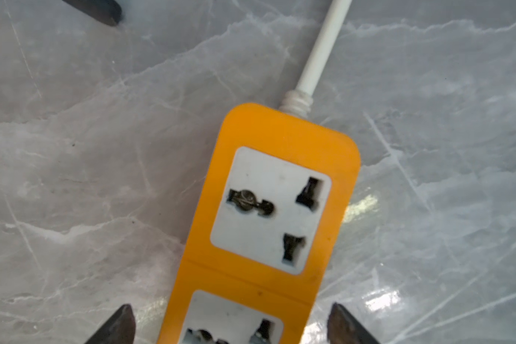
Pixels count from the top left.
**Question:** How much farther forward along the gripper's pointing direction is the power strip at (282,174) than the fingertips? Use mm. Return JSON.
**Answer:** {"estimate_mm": 14}

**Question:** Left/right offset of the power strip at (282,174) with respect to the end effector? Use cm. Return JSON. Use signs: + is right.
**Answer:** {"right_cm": 1.7}

